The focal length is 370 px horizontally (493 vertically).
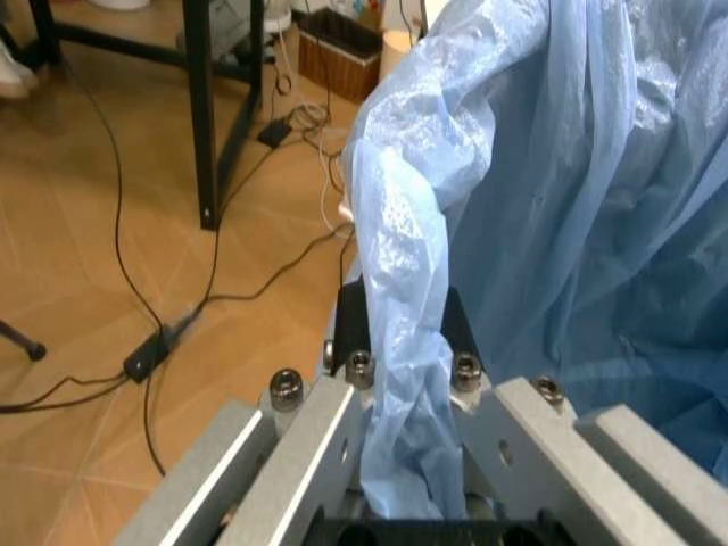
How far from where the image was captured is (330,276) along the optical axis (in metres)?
1.233

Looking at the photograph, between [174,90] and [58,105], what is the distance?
0.444m

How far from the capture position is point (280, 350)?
1.038 m

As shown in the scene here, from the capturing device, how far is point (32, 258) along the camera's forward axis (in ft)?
3.435

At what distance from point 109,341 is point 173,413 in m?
0.247

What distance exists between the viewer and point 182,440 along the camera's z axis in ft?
2.785

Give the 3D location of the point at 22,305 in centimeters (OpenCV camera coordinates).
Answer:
(-90.1, 5.5, 96.0)

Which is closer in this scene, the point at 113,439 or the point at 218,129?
the point at 113,439

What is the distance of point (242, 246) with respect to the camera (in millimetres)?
1235

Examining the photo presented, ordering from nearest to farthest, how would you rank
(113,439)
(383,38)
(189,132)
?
(113,439)
(189,132)
(383,38)

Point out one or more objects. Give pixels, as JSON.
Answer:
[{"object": "light-blue bag", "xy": [410, 375]}]

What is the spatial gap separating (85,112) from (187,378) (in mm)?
1119

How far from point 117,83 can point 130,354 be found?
1184mm

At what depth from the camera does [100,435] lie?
32.46 inches

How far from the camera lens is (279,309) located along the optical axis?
3.670 ft

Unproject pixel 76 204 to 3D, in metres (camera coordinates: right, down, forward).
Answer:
(-0.944, -0.181, 1.198)

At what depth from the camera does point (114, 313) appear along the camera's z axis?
39.46 inches

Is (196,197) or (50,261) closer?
(50,261)
